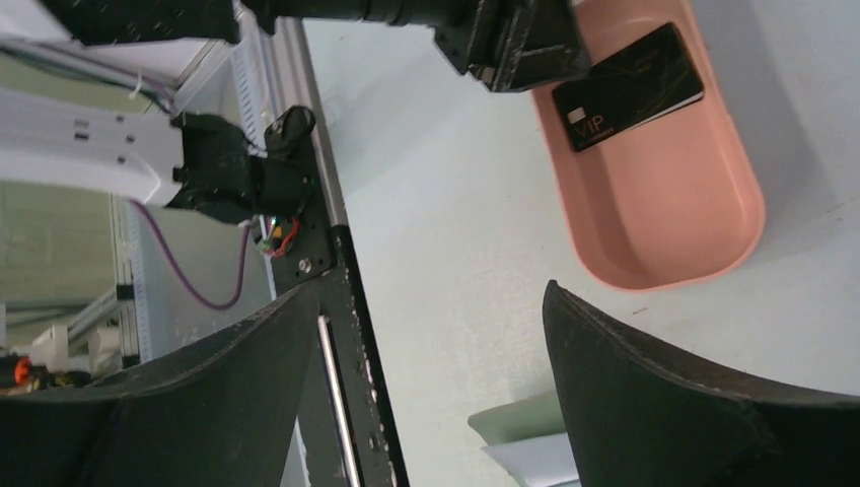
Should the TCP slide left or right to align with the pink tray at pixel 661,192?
Right for the pink tray at pixel 661,192.
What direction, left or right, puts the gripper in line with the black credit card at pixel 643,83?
Right, no doubt.
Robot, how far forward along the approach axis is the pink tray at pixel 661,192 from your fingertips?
12.4 cm forward.
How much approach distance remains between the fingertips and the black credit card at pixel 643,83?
18.3 cm or so.
